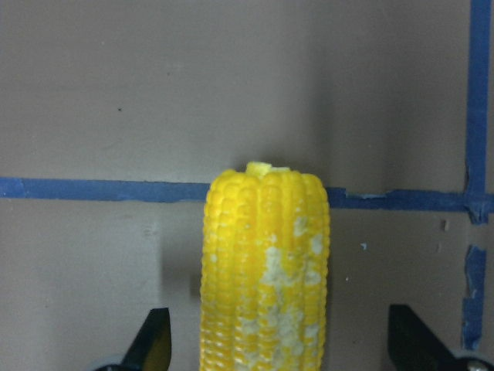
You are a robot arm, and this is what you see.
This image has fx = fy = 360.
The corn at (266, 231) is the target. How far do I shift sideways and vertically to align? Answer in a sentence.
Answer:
The move is 0.6 centimeters to the left and 4.4 centimeters up.
